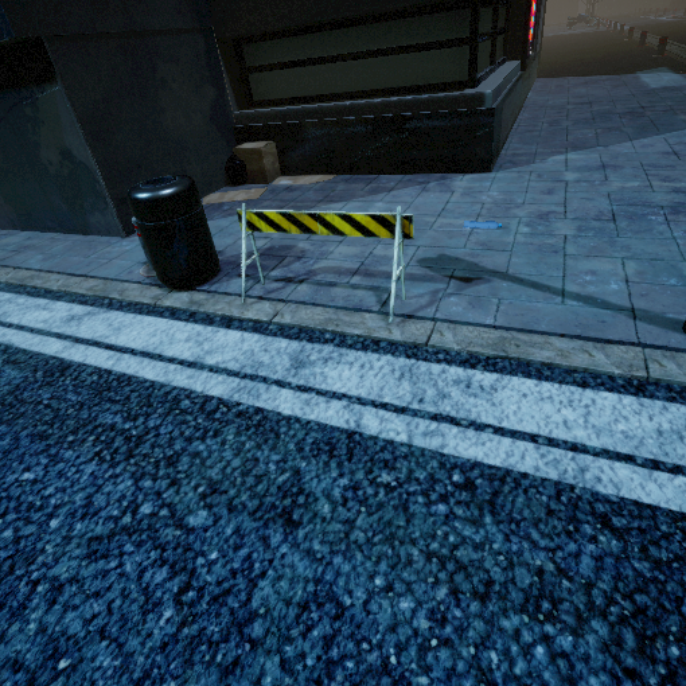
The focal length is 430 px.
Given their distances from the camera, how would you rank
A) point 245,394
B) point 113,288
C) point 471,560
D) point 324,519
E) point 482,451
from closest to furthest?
point 471,560
point 324,519
point 482,451
point 245,394
point 113,288

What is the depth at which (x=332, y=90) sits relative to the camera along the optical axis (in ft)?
21.1

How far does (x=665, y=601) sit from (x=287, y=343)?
2.41 m

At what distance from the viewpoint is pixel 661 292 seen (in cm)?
303

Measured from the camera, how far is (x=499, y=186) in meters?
5.26

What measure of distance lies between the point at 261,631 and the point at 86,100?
543 centimetres

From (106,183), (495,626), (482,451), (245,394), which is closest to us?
(495,626)

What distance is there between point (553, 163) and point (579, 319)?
3889mm

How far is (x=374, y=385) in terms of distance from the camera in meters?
2.68

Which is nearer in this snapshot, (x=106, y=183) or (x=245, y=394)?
(x=245, y=394)

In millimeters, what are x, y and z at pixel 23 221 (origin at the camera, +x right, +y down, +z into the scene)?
(-4610, -1766, 6045)

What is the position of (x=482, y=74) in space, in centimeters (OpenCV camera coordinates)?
(199, -386, 596)

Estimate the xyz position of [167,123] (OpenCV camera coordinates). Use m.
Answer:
(-2.39, -3.00, 5.63)

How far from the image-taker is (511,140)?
707 centimetres

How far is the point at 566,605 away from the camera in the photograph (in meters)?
1.62

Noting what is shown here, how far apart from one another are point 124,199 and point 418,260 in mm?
3837

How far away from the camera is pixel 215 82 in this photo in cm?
631

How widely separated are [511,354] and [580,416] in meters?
0.56

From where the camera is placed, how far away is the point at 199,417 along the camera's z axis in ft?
8.63

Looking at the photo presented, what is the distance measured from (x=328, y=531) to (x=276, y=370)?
1.22 m

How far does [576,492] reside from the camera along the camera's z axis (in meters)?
1.96

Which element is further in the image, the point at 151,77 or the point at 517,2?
the point at 517,2

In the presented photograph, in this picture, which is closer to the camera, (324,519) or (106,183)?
(324,519)
